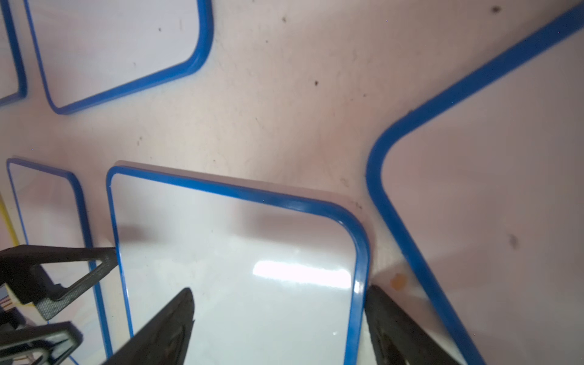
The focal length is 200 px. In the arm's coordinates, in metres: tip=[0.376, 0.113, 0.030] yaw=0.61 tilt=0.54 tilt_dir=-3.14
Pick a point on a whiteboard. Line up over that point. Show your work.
Whiteboard: at (481, 166)
Going straight down, the gripper lands at: (301, 272)
Error right in the image ~ 0.070 m
Error up in the image ~ 0.060 m
Image right, in the arm's axes = (cos(yaw), sin(yaw)) = (cos(0.61), sin(0.61)) = (0.820, 0.573)
Image up, in the arm's axes = (-sin(yaw), cos(yaw)) = (-0.573, 0.820)
Move = error right * image right + error up * image up = 0.070 * (0.820, 0.573) + 0.060 * (-0.573, 0.820) = (0.023, 0.089) m
New position = tip + move = (0.376, 0.113) + (0.023, 0.089) = (0.399, 0.202) m
Length of the move = sqrt(0.023**2 + 0.089**2) = 0.092 m
Already lined up (within 0.02 m)? 0.092 >= 0.02, so no
